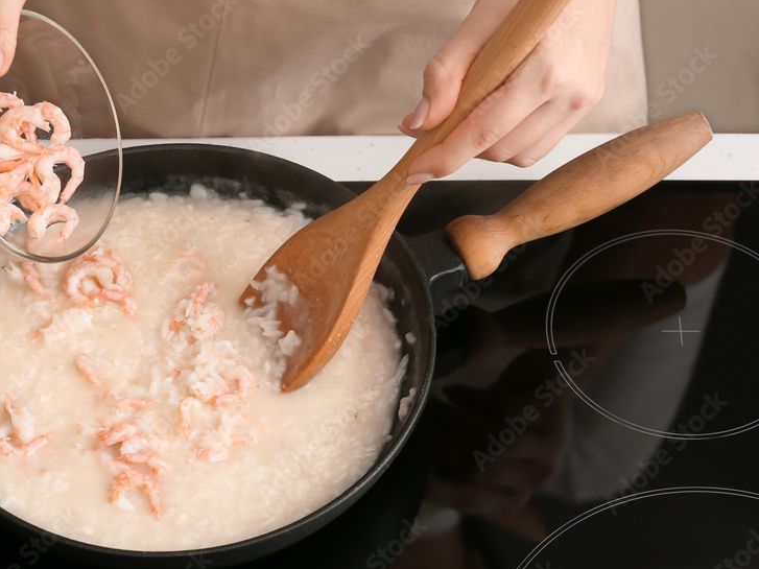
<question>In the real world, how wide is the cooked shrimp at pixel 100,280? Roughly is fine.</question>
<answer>33 millimetres.</answer>
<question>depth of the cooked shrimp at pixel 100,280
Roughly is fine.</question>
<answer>720 millimetres.</answer>
